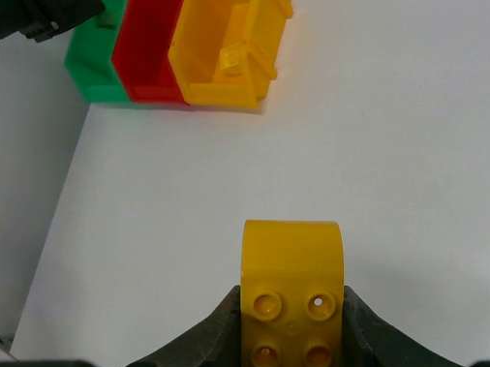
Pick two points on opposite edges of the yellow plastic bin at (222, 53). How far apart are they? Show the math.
Physical span ≈ 13.7 cm
Edges: (168, 54), (276, 54)
Span in pixels = 276 − 168 = 108 px
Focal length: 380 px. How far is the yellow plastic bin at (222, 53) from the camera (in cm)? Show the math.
Depth = focal length × physical span / span in pixels = 380 × 13.7 / 108 = 48.2 cm
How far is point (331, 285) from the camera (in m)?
0.118
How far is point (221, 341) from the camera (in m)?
0.090
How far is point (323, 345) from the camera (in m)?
0.115
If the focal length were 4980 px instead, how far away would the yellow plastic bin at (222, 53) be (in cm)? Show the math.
Depth = focal length × physical span / span in pixels = 4980 × 13.7 / 108 = 631.7 cm
